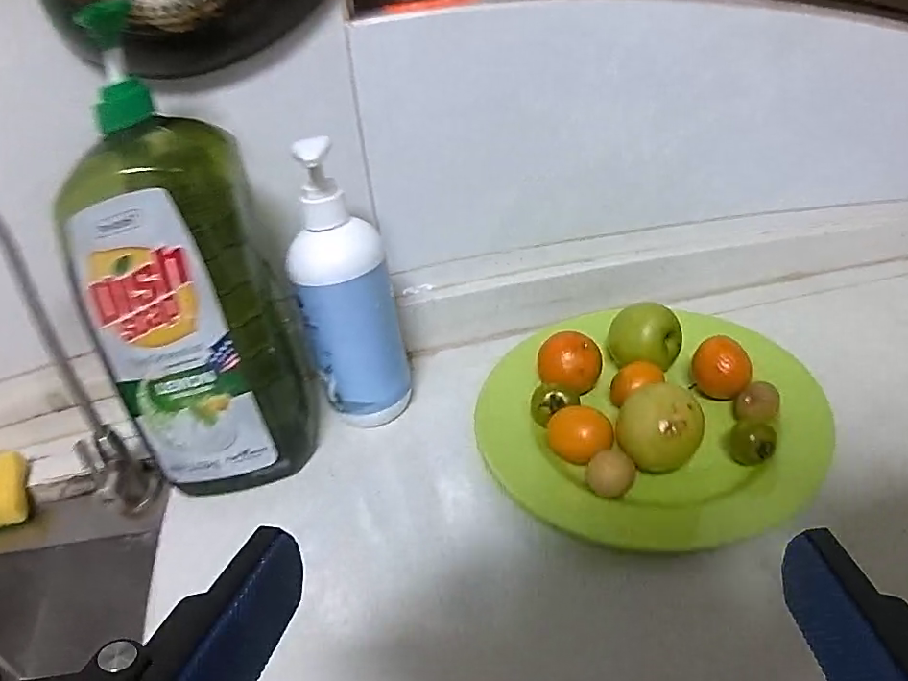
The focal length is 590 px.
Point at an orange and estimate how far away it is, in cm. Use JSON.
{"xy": [578, 430], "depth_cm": 32.3}
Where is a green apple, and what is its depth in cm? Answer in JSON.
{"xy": [642, 330], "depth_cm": 37.7}
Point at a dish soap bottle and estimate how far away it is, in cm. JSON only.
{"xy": [178, 300], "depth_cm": 25.4}
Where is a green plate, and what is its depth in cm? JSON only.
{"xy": [711, 503], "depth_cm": 30.2}
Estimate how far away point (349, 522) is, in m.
0.315
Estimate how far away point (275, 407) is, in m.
0.318
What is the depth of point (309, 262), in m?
0.309
